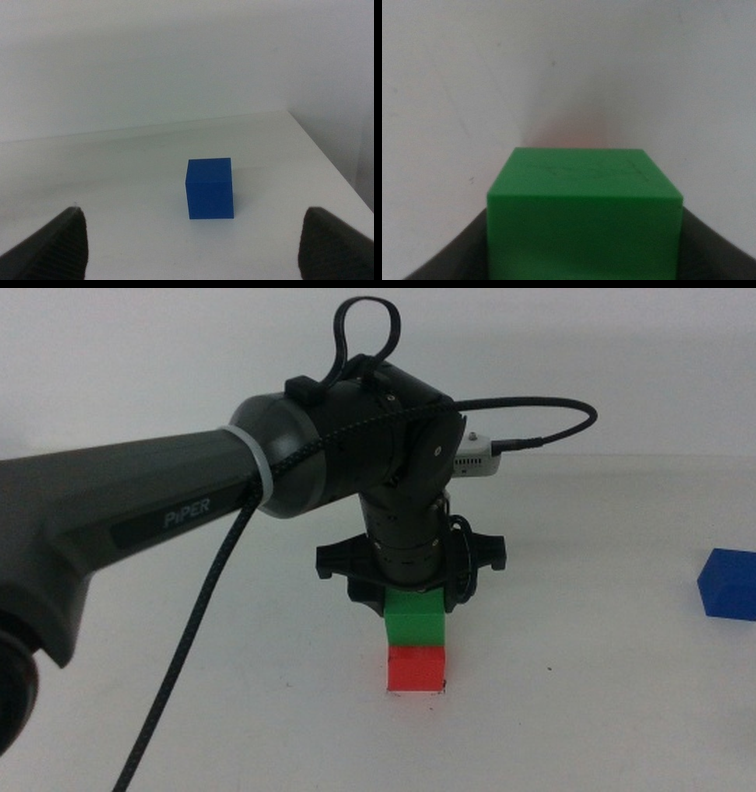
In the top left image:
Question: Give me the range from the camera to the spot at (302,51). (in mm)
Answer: about 601 millimetres

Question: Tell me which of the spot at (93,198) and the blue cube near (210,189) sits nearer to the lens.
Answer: the blue cube near (210,189)

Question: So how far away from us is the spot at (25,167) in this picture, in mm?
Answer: about 546 millimetres

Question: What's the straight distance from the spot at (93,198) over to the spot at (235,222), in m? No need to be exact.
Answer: about 0.19 metres

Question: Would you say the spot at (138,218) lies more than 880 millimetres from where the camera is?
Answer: no

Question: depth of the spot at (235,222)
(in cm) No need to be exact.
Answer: about 39 centimetres

